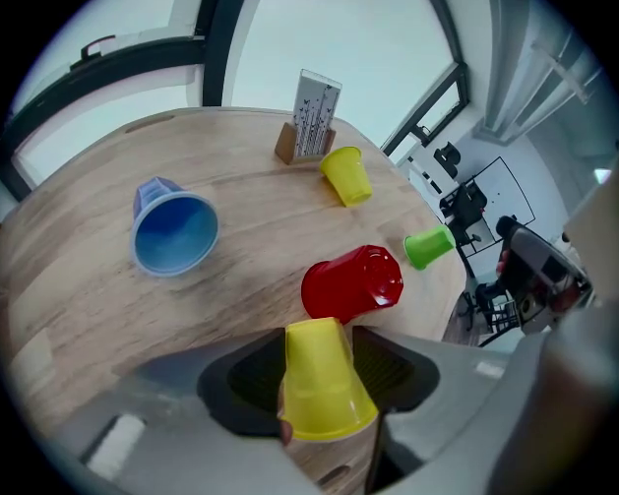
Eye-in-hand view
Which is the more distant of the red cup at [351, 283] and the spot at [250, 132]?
the spot at [250, 132]
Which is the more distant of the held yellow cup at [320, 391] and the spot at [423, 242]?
the spot at [423, 242]
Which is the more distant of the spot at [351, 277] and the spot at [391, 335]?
the spot at [351, 277]
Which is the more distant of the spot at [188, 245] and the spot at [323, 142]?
the spot at [323, 142]
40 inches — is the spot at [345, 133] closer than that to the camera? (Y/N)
Y
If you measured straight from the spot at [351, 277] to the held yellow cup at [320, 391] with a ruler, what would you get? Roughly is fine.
3 inches
